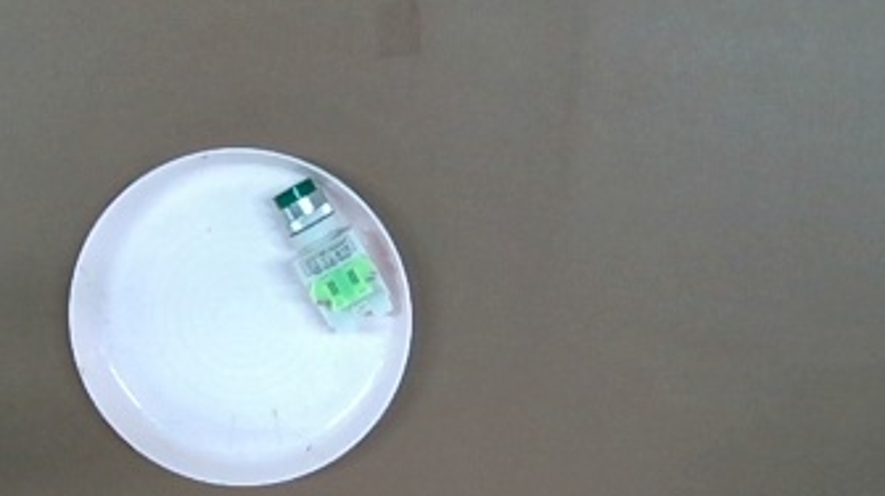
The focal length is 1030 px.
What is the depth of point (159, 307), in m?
0.567
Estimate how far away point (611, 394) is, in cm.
56.9
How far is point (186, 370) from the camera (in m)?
0.572
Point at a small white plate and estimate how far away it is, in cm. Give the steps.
Position in the image: (207, 360)
Edges: (70, 316), (410, 316)
Apparent size = 410 - 70 = 340 px
Physical size ≈ 18.5 cm
Depth = focal length * physical size / apparent size = 1030 * 18.5 / 340 = 56.0 cm
